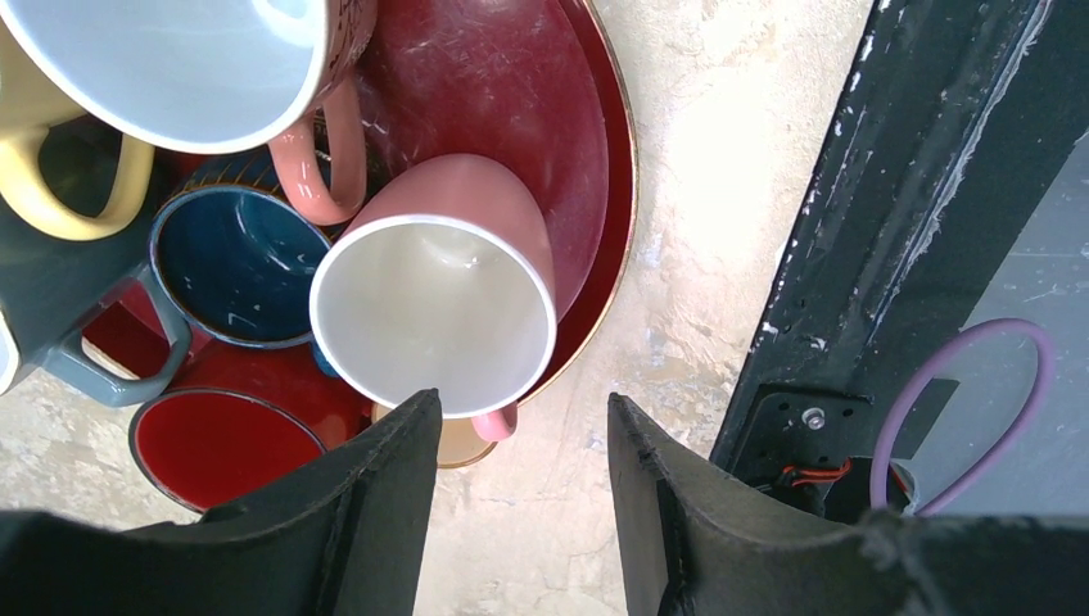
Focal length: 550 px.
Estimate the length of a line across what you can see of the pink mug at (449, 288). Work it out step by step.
Actual span ≈ 7.5 cm
Opposite edges: (345, 233), (553, 344)
Span in the image = √((553 - 345)² + (344 - 233)²) = 236 px
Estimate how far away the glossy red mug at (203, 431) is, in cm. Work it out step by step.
Actual span ≈ 8.9 cm
Opposite edges: (140, 466), (318, 370)
Span in the image = √((318 - 140)² + (466 - 370)²) = 202 px
Distance from the camera = focal length × actual span / span in the image = 550 × 8.9 / 202 = 24.2 cm
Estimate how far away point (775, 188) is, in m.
0.270
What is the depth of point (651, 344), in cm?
31.8
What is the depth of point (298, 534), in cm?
6.3
